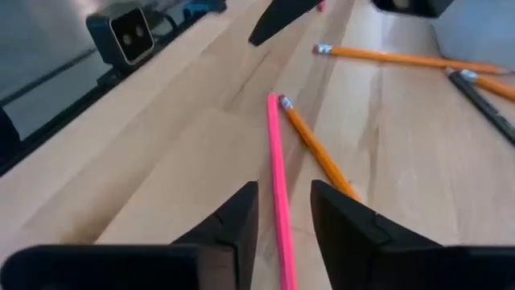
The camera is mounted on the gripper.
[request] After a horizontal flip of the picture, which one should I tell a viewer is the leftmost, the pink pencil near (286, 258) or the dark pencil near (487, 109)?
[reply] the dark pencil
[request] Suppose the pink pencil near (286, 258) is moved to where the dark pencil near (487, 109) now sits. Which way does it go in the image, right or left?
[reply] right
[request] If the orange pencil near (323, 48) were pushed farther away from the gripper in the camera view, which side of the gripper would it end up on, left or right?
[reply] right
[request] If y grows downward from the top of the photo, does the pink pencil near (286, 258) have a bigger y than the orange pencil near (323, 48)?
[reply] yes
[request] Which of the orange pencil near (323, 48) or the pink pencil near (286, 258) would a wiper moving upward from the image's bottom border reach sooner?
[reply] the pink pencil
